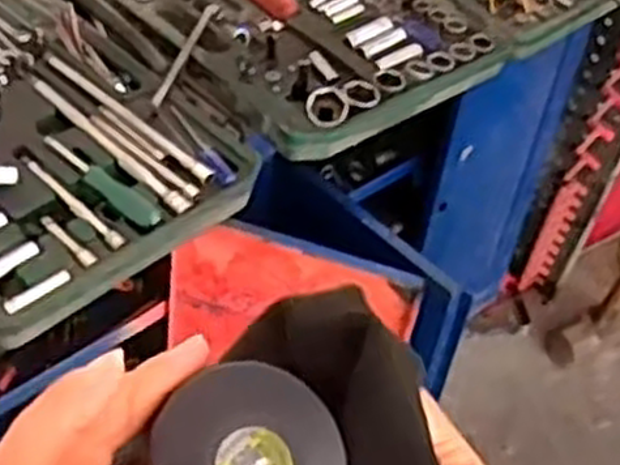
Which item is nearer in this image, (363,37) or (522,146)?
(363,37)

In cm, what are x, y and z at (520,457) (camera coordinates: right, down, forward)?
(35.5, 38.5, 174.1)

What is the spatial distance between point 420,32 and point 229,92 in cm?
25.0

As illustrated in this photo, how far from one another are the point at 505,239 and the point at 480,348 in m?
0.245

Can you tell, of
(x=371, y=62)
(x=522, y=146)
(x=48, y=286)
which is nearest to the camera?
(x=48, y=286)

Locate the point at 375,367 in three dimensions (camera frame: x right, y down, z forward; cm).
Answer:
(2.1, 4.5, 33.7)

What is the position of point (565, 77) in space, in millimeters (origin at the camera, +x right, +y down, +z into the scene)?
(377, -230, 1526)

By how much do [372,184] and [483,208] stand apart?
26.7 centimetres

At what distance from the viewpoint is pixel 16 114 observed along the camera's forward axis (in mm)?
964

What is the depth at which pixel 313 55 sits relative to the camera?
1106 mm

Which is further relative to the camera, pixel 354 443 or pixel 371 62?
pixel 371 62

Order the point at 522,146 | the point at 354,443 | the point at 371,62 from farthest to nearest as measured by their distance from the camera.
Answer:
the point at 522,146 > the point at 371,62 > the point at 354,443

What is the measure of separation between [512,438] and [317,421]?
4.966 ft

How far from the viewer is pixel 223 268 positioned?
3.573 ft

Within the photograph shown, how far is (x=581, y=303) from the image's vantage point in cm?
191.5

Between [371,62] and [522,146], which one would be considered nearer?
[371,62]

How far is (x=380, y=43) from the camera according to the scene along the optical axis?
3.743 feet

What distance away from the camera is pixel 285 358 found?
350 millimetres

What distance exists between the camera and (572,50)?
150.3 cm

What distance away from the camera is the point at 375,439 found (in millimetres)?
332

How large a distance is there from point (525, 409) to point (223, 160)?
102.0 cm

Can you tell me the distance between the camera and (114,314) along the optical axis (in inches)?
45.22

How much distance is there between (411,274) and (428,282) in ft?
0.060
